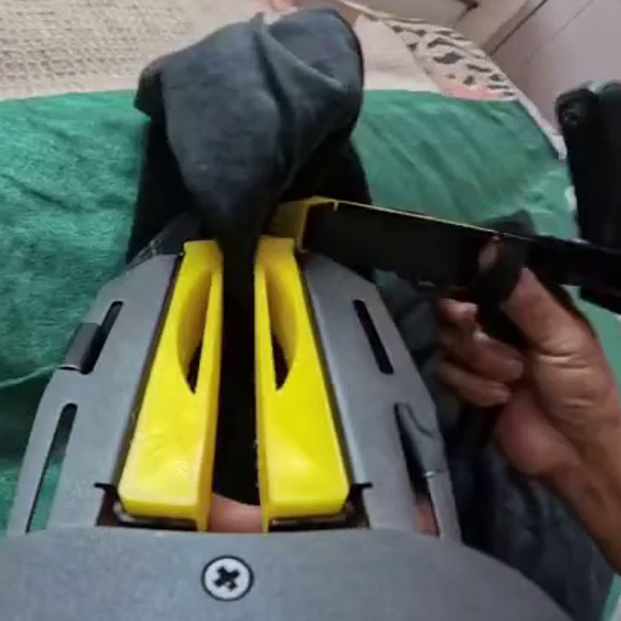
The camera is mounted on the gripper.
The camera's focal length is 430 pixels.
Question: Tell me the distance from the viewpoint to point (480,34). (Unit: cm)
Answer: about 233.1 cm

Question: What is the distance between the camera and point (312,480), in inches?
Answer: about 2.7 in

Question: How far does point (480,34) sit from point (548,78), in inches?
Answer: about 20.8 in

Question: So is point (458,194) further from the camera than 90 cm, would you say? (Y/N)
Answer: N

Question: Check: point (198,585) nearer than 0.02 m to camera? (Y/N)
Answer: N

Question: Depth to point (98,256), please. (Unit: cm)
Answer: about 23.4 cm

